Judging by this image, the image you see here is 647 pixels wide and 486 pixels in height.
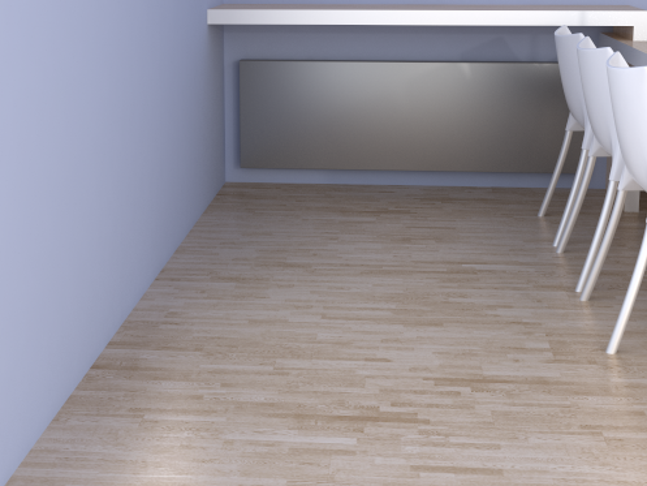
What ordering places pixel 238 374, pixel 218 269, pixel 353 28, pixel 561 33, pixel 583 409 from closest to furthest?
1. pixel 583 409
2. pixel 238 374
3. pixel 218 269
4. pixel 561 33
5. pixel 353 28

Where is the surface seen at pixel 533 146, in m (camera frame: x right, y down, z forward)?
(0.95, -0.44, 5.25)

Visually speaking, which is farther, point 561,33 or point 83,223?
point 561,33

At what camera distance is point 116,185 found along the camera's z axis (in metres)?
3.33

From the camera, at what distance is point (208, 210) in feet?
16.0

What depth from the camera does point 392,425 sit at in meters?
2.77

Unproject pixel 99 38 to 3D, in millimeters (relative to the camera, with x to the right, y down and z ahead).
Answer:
(-607, -553, 3080)

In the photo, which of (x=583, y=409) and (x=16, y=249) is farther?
(x=583, y=409)

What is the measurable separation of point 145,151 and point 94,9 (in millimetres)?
753

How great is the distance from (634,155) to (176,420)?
57.7 inches

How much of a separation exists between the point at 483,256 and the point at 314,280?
69 centimetres

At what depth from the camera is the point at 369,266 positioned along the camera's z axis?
4078 mm

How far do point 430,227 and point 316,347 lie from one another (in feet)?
4.81

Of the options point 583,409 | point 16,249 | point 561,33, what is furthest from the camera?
point 561,33

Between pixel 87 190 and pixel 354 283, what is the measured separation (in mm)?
1155

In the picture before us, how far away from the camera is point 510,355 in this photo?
3232 millimetres

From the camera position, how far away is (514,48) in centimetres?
522

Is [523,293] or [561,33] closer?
[523,293]

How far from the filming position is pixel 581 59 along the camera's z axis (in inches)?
150

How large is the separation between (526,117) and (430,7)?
688 millimetres

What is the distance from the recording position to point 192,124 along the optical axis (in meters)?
4.52

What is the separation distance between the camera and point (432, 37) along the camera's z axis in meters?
5.23

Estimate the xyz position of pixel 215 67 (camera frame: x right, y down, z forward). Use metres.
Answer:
(-0.48, -0.78, 5.07)
